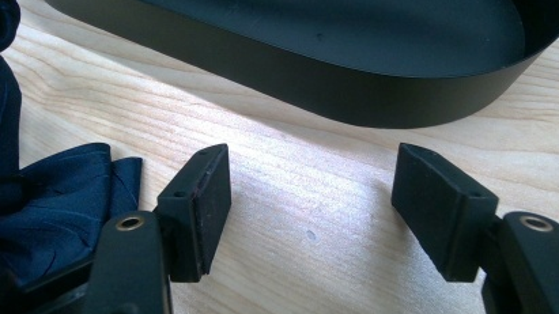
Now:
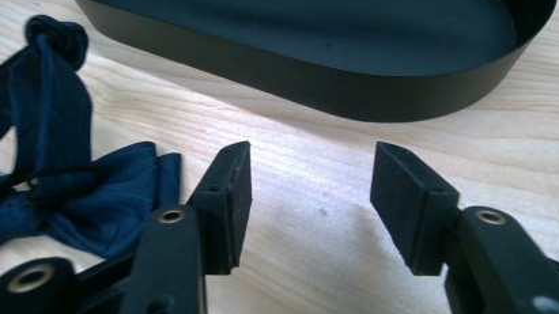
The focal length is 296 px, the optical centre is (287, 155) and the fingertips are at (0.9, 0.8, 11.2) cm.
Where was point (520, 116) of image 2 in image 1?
[530, 126]
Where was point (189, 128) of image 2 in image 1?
[154, 126]
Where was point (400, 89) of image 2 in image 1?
[406, 91]
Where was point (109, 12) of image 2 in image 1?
out of view
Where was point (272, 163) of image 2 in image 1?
[252, 173]
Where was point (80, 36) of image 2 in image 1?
[7, 4]
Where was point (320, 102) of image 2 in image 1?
[310, 102]
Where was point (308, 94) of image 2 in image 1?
[297, 91]
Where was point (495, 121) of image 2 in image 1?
[504, 131]
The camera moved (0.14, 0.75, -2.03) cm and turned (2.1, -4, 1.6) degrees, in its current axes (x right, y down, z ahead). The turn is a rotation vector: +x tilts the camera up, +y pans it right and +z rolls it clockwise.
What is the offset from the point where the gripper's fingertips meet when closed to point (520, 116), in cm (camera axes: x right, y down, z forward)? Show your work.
Same point in image 1: (530, 126)
Lens distortion: small
With the camera's turn undone = (530, 126) rotated by (-2.1, 4, -1.6) degrees = (565, 128)
Shift in x = 565 - 520 = 45 px
Pixels from centre = 565 - 287 = 278 px
Depth = (focal length × move right - pixels from centre × move ahead) / shift = (296 × 0.14 - 278 × (-2.03)) / 45 = (41.44 - (-564.34)) / 45 = 605.78 / 45 = 13.5 cm
Right of the camera ≈ 10.8 cm
Down from the camera ≈ -1.8 cm
From the fingertips = (right, down, depth) - fingertips = (10.8, -1.8, 13.5) - (0.9, 0.8, 11.2) = (9.9, -2.6, 2.3) cm
Between the fingers? no
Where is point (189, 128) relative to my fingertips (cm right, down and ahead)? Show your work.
Same point in image 1: (154, 126)
Lens distortion: small
With the camera's turn undone = (154, 126) rotated by (-2.1, 4, -1.6) degrees = (178, 141)
Shift in y = 141 - 128 = 13 px
Pixels from centre = 141 - 155 = -14 px
Depth = (focal length × move down - pixels from centre × move ahead) / shift = (296 × 0.75 - (-14) × (-2.03)) / 13 = (222 - 28.42) / 13 = 193.58 / 13 = 14.9 cm
Right of the camera = (x - centre x) × depth / focal length = (189 - 287) × 14.9 / 296 = -4.9 cm
Down from the camera = (y - centre y) × depth / focal length = (128 - 155) × 14.9 / 296 = -1.4 cm
From the fingertips = (right, down, depth) - fingertips = (-4.9, -1.4, 14.9) - (0.9, 0.8, 11.2) = (-5.8, -2.2, 3.7) cm
Between the fingers? no
